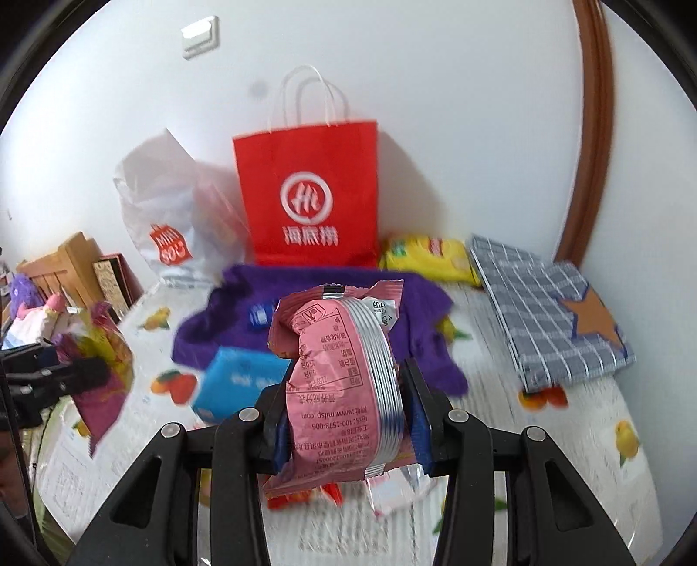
The z-distance from the camera to the yellow snack bag @ 429,257 is 46.5 cm.
The distance between the lens and the grey checked pouch @ 545,318 is 34.7 cm.
Measured from the camera, the spot at pixel 177,376 is 30.4 cm away.
The yellow snack bag @ 429,257 and the purple bag @ 418,301 are 12.0 cm apart.
In camera coordinates, the purple bag @ 418,301 has a depth of 38.1 cm.
For the blue box @ 240,375 versus the pink snack packet @ 344,370, closer to the camera is the pink snack packet.
The range from the camera to the spot at pixel 291,247 is 45.4 cm.
